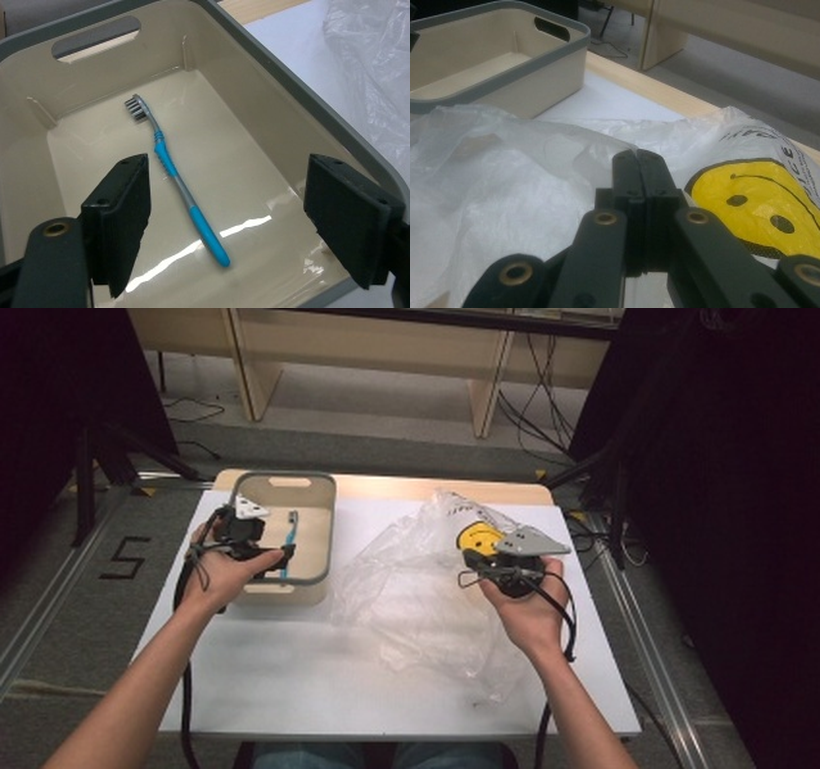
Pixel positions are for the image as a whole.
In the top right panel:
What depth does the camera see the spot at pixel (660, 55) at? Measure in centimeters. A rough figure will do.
approximately 200 cm
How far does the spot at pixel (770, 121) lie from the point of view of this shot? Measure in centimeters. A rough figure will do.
approximately 168 cm
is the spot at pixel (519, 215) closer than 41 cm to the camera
yes
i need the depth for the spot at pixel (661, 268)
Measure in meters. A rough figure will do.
approximately 0.08 m
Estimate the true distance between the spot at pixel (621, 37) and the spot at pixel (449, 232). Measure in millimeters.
approximately 2268 mm
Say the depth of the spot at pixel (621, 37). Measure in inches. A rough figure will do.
approximately 89 in
